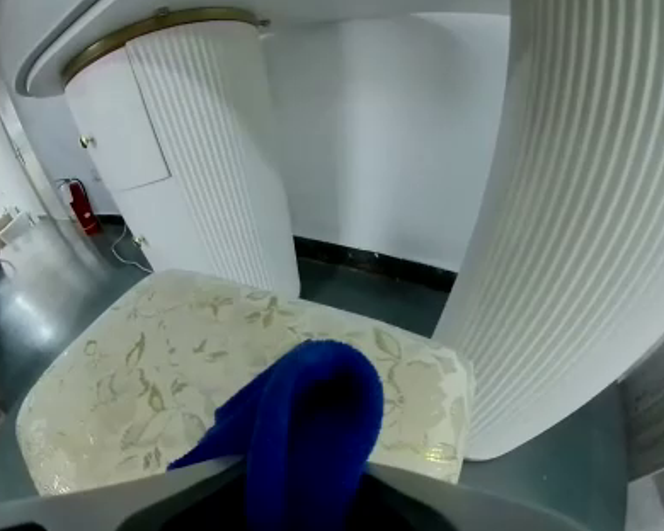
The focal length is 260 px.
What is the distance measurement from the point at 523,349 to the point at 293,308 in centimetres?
26.1

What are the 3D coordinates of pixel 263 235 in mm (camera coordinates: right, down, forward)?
(-147, -68, 551)

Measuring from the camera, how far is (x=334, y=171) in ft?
2.481

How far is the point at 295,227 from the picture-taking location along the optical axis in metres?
0.934

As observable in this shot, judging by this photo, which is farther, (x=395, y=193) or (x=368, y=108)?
(x=395, y=193)

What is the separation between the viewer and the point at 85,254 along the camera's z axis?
1242mm

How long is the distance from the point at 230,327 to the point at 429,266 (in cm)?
72.3

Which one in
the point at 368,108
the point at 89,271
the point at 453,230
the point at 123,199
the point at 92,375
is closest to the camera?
the point at 92,375

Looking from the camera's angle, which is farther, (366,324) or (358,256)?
(358,256)

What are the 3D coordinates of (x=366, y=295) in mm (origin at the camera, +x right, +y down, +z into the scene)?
(112, 93, 823)

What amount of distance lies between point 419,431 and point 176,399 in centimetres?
14.5

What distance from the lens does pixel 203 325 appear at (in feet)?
0.579

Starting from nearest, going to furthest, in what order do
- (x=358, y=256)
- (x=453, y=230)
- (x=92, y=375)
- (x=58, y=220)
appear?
(x=92, y=375), (x=453, y=230), (x=358, y=256), (x=58, y=220)

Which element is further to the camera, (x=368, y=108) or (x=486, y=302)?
(x=368, y=108)

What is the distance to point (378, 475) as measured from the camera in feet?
0.235

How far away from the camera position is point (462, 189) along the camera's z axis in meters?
0.637

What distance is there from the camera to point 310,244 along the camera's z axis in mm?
950

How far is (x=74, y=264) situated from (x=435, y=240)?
194.5 cm

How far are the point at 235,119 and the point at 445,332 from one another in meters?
0.495

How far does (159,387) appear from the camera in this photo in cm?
13.1

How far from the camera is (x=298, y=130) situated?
0.724 metres

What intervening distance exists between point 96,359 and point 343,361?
0.208 metres

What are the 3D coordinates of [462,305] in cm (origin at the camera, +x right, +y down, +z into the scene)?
(18.5, 5.0, 35.0)
